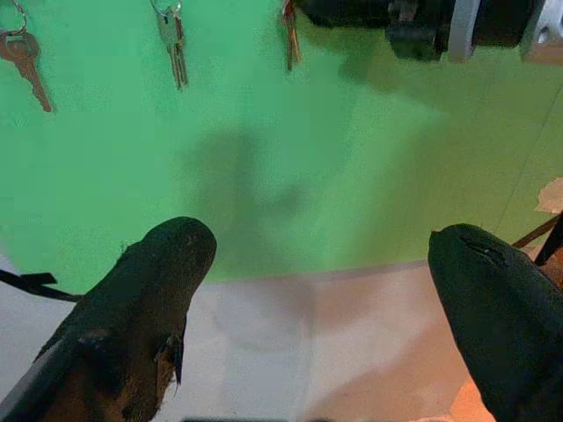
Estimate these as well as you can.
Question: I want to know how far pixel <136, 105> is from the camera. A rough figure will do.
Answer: around 10 inches

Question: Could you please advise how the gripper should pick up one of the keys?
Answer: Please close the fingers gently on the flat sides of the key's head, taking care not to catch the neighbouring keys.

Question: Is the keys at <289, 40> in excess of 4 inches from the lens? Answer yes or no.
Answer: yes

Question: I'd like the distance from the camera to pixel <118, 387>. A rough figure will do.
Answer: around 2 inches

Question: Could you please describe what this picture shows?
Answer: Two dark, worn gripper fingers reach toward a green surface with a pale area below it, while metal keys hang along the top beside some black and grey equipment.

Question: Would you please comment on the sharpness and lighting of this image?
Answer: The image is somewhat soft and grainy, with uneven lighting and soft shadows.

